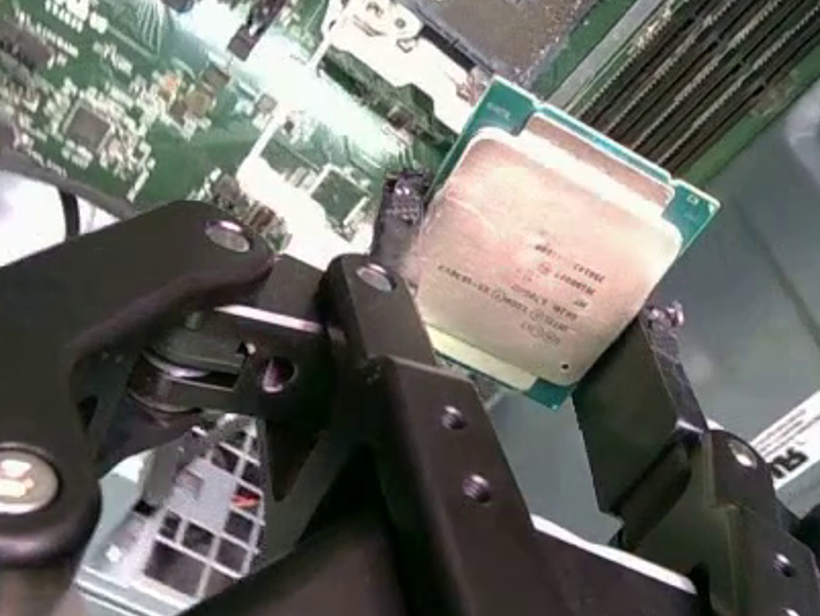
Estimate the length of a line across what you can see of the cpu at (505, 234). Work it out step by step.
True span ≈ 4.4 cm
Edges: (431, 193), (638, 309)
Span in pixels = √((638 − 431)² + (309 − 193)²) = 237 px
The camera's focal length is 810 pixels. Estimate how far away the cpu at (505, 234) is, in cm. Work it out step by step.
Depth = focal length × true span ÷ span in pixels = 810 × 4.4 ÷ 237 = 15.0 cm
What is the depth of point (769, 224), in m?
0.224
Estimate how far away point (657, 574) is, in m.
0.094
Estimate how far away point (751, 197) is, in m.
0.237
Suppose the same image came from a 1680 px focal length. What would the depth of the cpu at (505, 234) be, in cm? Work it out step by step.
Depth = focal length × true span ÷ span in pixels = 1680 × 4.4 ÷ 237 = 31.2 cm
